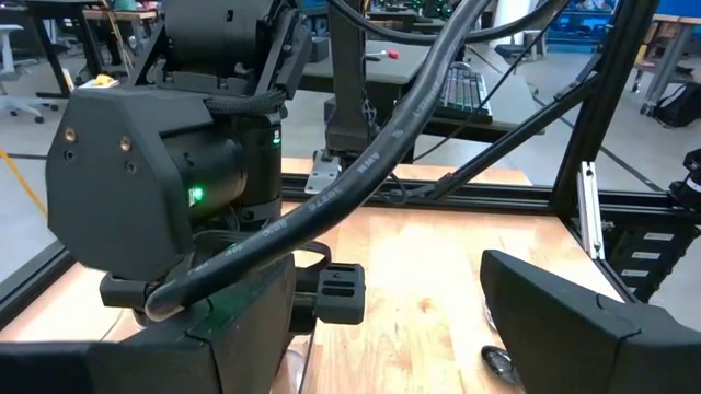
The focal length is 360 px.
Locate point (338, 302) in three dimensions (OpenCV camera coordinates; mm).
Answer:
(-9, 67, 233)

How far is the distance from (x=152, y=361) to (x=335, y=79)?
19.15 inches

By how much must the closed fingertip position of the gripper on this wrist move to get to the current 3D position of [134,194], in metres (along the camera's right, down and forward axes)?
(-0.089, -0.021, 0.017)

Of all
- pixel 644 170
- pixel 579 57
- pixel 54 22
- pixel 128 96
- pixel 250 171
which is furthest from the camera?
pixel 579 57

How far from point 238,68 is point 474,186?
54.7 centimetres

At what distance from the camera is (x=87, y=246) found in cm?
13.9

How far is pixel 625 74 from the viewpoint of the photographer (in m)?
0.490

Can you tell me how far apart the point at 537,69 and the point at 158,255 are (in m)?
5.035

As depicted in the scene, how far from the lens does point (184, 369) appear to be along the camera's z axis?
0.167ft

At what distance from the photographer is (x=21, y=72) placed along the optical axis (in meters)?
3.086

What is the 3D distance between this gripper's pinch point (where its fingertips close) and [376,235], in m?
0.441

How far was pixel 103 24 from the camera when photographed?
367.0 cm

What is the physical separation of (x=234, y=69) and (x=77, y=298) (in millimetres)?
406

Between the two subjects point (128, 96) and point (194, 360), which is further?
point (128, 96)

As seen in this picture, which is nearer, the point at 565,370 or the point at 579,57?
the point at 565,370

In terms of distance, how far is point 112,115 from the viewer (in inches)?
4.75

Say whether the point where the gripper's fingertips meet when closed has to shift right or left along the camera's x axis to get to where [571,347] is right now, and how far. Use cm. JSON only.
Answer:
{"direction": "right", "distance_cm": 3.2}

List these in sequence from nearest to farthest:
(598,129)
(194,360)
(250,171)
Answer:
(194,360), (250,171), (598,129)

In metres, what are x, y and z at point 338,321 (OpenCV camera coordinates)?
(-0.010, 0.080, 0.234)

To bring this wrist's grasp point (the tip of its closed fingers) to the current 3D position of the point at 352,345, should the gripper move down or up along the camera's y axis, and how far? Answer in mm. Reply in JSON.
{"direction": "down", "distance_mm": 137}

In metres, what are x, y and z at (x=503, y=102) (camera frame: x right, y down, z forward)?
(0.385, -0.252, 0.907)

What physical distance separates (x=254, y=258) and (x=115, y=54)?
4.861m

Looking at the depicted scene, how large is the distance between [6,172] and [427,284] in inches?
127.19

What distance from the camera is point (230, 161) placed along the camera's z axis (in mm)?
172

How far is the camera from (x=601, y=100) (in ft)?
1.674

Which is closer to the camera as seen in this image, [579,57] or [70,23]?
[70,23]

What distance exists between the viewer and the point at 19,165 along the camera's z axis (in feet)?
8.180
